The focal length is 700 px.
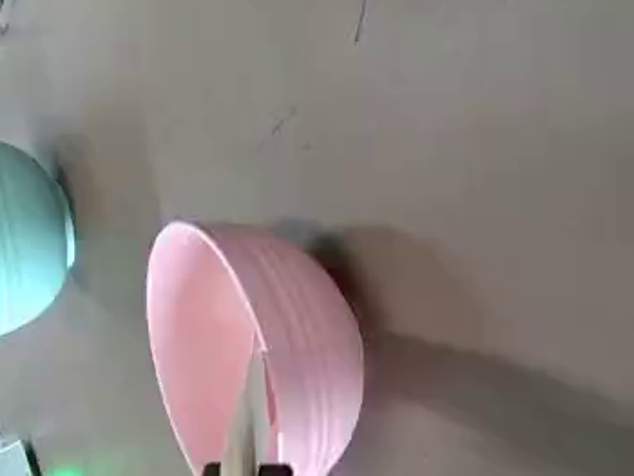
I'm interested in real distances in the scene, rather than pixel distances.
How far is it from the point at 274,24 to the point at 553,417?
0.187 meters

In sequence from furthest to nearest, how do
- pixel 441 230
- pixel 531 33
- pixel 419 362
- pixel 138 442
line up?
pixel 138 442
pixel 419 362
pixel 441 230
pixel 531 33

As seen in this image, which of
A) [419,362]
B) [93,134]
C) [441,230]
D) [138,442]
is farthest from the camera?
[138,442]

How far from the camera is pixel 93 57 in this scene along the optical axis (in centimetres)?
51.0

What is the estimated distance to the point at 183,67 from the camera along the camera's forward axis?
1.235 ft

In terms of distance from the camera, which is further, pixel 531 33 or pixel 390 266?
pixel 390 266

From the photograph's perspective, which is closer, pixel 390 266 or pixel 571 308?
pixel 571 308

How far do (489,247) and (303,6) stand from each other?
12.4cm

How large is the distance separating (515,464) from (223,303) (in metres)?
0.148

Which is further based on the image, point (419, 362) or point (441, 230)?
point (419, 362)

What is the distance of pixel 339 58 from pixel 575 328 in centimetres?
12.8

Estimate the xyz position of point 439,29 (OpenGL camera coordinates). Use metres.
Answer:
(0.037, 0.063, -0.214)

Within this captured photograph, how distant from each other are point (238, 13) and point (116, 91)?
7.58 inches

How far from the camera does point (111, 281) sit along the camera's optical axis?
0.573m

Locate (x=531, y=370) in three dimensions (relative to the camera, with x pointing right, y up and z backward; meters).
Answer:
(0.062, -0.038, -0.206)

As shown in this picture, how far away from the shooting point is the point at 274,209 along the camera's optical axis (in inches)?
12.51

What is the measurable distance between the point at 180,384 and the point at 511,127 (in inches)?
7.64

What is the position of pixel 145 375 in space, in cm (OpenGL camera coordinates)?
(-13.3, -10.7, -53.7)

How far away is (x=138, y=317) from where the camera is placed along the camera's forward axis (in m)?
0.524

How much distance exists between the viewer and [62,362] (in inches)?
32.49

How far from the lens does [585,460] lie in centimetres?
19.5

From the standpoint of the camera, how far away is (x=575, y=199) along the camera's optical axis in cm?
18.4

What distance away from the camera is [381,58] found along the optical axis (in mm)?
238
